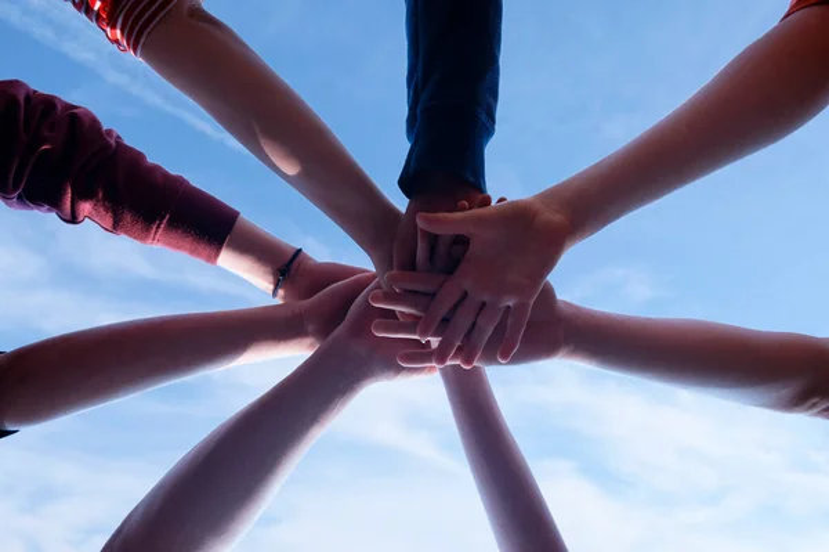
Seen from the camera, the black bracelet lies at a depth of 983 millimeters.
